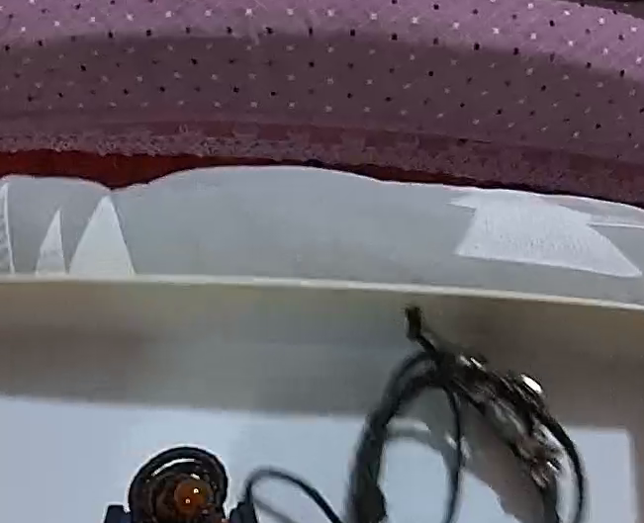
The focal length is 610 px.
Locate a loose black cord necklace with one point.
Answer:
(462, 475)

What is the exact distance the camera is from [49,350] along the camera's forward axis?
0.554 ft

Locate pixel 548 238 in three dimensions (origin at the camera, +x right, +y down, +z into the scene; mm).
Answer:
(81, -10, 208)

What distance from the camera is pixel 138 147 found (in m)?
0.89

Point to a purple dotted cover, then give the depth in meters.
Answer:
(274, 49), 0.758 meters

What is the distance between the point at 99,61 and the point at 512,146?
0.59 m

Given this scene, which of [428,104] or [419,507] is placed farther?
[428,104]

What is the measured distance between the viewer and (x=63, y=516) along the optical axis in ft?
0.48

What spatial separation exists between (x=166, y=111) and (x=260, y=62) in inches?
6.35

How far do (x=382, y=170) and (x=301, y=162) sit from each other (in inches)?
4.77

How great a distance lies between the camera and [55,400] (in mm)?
166

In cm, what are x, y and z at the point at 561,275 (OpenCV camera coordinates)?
(8.3, 0.2, 19.8)

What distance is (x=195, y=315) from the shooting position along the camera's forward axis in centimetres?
15.7

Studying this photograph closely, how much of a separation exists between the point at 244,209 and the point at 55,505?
115 mm

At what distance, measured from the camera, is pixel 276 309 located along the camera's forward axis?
15.7 cm

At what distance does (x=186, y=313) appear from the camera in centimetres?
15.6

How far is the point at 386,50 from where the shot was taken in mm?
751

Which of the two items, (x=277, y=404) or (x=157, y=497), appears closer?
(x=157, y=497)

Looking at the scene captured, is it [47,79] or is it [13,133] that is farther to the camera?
[13,133]
